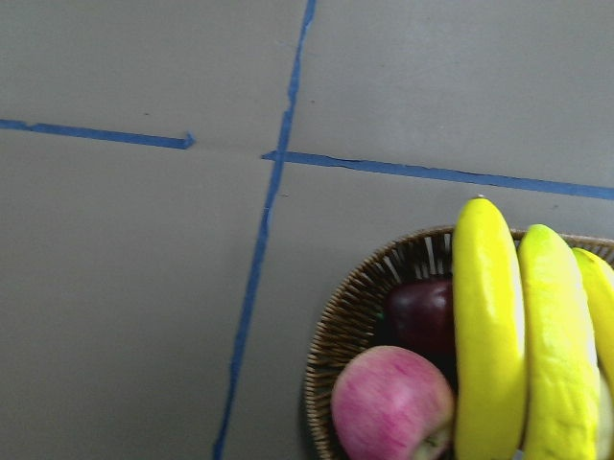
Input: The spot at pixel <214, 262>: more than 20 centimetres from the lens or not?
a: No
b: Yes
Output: b
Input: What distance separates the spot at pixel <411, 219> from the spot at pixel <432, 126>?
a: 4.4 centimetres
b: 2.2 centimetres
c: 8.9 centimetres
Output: c
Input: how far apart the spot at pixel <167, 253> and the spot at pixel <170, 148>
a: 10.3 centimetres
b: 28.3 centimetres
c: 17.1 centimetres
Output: a
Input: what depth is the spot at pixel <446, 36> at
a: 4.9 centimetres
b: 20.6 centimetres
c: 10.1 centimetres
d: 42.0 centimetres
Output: d
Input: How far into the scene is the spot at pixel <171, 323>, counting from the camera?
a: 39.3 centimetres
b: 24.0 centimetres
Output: a
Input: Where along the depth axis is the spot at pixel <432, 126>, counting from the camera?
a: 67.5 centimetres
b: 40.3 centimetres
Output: b
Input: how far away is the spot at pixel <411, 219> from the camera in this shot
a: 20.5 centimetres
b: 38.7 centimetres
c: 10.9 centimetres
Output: b
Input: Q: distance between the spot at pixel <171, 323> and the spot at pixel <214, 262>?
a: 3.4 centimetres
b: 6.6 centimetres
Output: b
